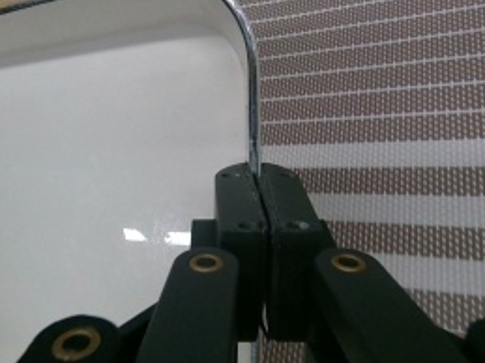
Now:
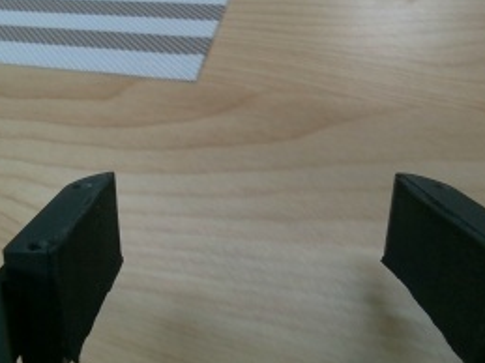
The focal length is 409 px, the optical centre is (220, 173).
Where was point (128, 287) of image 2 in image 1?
out of view
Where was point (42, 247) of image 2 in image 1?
on the gripper
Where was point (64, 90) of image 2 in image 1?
out of view
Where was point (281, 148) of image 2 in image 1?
out of view
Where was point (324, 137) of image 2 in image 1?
out of view
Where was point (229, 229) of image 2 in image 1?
out of view
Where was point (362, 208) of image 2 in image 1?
out of view
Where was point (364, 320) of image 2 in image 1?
out of view
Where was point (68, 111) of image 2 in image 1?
out of view
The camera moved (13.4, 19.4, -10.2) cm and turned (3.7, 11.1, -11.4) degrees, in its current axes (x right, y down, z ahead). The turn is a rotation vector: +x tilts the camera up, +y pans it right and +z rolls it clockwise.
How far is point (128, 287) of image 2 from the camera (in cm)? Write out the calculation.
In image 1: out of view, so can't triangulate
Depth by eye ≈ 12.8 cm
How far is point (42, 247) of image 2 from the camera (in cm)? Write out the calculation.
In image 1: it moves with the camera, so can't triangulate
Depth by eye ≈ 6.5 cm
